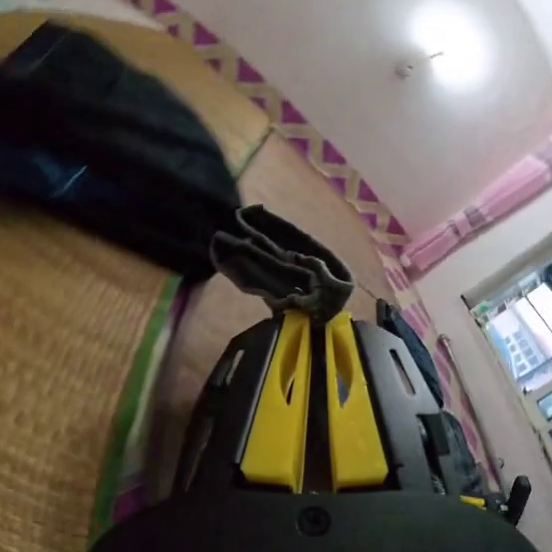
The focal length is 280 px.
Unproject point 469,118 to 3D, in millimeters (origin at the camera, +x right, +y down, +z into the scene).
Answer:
(1550, -1396, 1787)

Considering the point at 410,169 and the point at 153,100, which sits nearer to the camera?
the point at 153,100

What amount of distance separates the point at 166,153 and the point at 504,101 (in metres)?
2.774

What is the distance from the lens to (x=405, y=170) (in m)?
2.189

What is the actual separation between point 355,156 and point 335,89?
58.2 centimetres

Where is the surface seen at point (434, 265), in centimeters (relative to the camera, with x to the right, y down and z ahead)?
(146.9, -12.4, 233.3)

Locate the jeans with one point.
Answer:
(280,273)

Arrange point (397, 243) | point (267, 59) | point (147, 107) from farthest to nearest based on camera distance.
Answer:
point (397, 243), point (267, 59), point (147, 107)

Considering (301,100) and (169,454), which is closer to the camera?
(169,454)

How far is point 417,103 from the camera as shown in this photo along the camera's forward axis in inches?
71.39

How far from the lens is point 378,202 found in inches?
95.19

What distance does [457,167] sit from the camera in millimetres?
2069

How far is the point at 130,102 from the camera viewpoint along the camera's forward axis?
0.296m

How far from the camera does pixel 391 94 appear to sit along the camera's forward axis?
180.7 centimetres

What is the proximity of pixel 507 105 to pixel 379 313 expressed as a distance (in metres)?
2.362

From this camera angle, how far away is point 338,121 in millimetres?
1990

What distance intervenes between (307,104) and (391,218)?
129.9 cm

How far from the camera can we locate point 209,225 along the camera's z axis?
1.345ft
